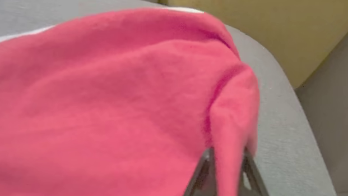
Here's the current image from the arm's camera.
Between the surface at (283, 17) and the surface at (326, 102), the more distant from the lens is the surface at (326, 102).
The camera's distance to the surface at (340, 30) comes out to 44.7 centimetres.
The camera sees the surface at (313, 158) at a depth of 24.4 centimetres.
Between the surface at (340, 30) and the surface at (283, 17), the distance is 12.1 centimetres.
The surface at (222, 10) is at a depth of 40.7 centimetres.
Seen from the camera, the surface at (337, 149) lies at a depth of 46.9 centimetres.
The surface at (281, 11) appears at a camera distance of 41.0 centimetres.
Between the surface at (313, 158) and the surface at (281, 11), the distance is 25.1 centimetres.
